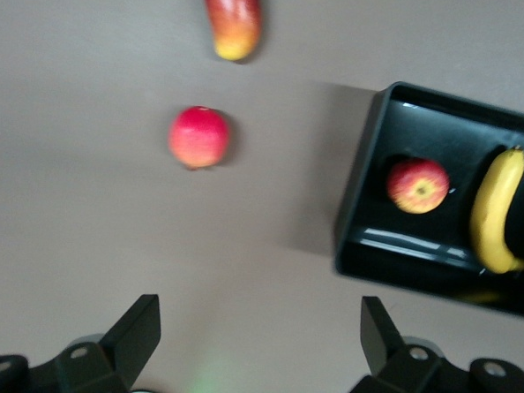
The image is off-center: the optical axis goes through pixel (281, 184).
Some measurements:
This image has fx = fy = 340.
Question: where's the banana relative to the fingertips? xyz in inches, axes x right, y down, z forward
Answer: 11.8, -1.9, 11.6

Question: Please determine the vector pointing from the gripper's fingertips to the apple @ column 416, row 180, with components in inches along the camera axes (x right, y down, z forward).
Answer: 7.2, -2.7, 10.5

